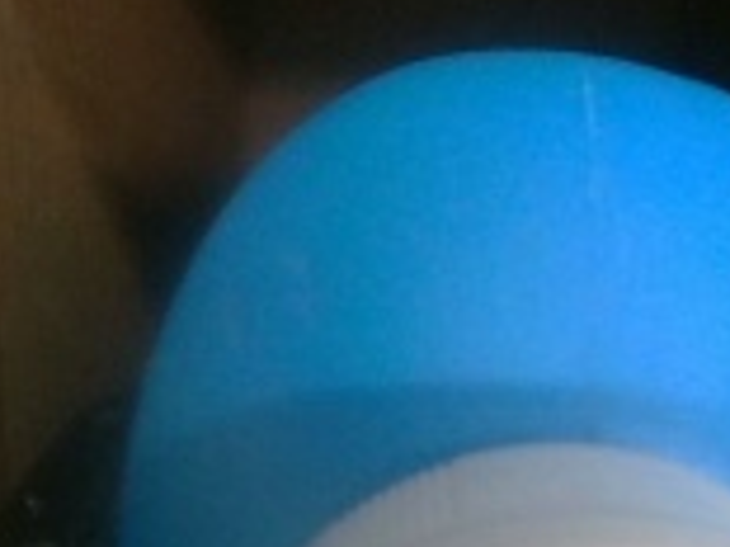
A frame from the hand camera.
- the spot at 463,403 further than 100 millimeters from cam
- No
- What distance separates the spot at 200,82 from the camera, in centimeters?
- Roughly 17.6 centimeters
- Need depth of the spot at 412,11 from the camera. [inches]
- Roughly 8.6 inches
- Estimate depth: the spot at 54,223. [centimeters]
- Roughly 10.4 centimeters
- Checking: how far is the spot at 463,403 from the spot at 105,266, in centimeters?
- Roughly 5.1 centimeters
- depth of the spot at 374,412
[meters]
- Roughly 0.076 meters
